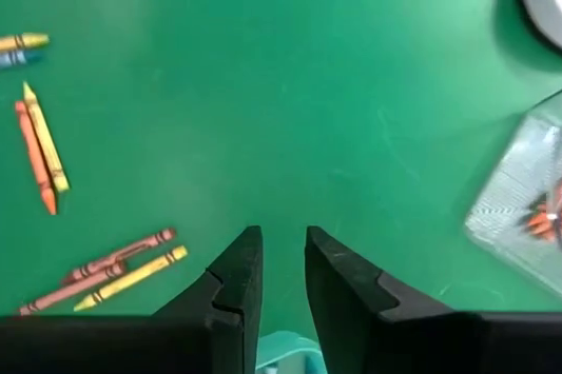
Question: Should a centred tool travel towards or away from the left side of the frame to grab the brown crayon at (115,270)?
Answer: towards

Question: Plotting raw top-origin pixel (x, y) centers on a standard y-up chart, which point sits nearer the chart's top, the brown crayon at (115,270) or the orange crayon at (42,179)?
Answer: the brown crayon

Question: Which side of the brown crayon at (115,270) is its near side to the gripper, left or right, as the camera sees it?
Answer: right

